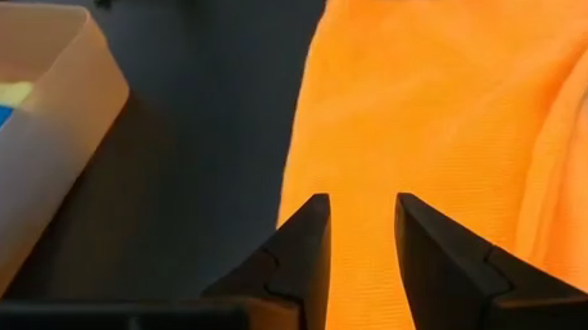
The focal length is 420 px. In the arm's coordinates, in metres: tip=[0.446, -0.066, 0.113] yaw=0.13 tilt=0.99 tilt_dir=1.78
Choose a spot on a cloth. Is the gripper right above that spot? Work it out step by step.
Cloth: at (443, 117)
Spot straight below the gripper: (375, 319)
Gap right in the image ~ 0.049 m
Gap up in the image ~ 0.112 m
Image right, in the arm's axes = (cos(yaw), sin(yaw)) = (cos(0.13), sin(0.13)) = (0.992, 0.130)
Image up, in the arm's axes = (-sin(yaw), cos(yaw)) = (-0.130, 0.992)
Move = gap right * image right + gap up * image up = 0.049 * (0.992, 0.130) + 0.112 * (-0.130, 0.992) = (0.034, 0.117) m
New position = tip + move = (0.446, -0.066) + (0.034, 0.117) = (0.480, 0.051) m
Distance to move = sqrt(0.034**2 + 0.117**2) = 0.122 m
Lined up (within 0.02 m)? 0.122 >= 0.02, so no
